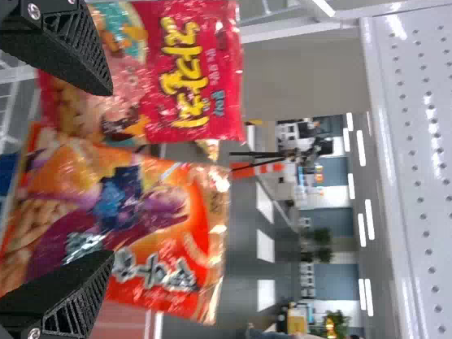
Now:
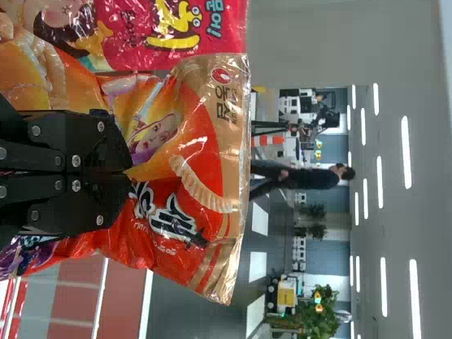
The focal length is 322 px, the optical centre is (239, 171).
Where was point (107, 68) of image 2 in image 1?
[145, 143]
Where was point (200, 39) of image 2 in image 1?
[208, 119]
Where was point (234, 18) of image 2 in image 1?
[232, 101]
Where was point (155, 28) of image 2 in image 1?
[178, 115]
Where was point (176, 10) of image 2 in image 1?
[192, 101]
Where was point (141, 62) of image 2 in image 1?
[168, 137]
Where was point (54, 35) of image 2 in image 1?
[112, 127]
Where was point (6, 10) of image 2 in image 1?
[83, 114]
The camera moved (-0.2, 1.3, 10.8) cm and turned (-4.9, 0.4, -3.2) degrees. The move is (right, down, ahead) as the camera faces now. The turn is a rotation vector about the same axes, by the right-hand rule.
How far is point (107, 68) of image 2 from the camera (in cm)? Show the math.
Same point in image 1: (145, 143)
Lens distortion: small
Corrected for the turn = (145, 143) rotated by (4.9, -0.4, 3.2) degrees = (144, 110)
Disparity in y = 110 - 68 = 42 px
Pixels from centre = 110 - 171 = -61 px
Depth = (focal length × move down - pixels from centre × move ahead) / disparity = (322 × 1.3 - (-61) × 10.8) / 42 = (418.6 - (-658.8)) / 42 = 1077.4 / 42 = 25.7 cm
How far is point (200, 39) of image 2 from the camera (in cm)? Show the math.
Same point in image 1: (208, 119)
Lens distortion: small
Corrected for the turn = (208, 119) rotated by (4.9, -0.4, 3.2) degrees = (209, 88)
Disparity in y = 88 - 39 = 49 px
Pixels from centre = 88 - 171 = -83 px
Depth = (focal length × move down - pixels from centre × move ahead) / disparity = (322 × 1.3 - (-83) × 10.8) / 49 = (418.6 - (-896.4)) / 49 = 1315 / 49 = 26.8 cm
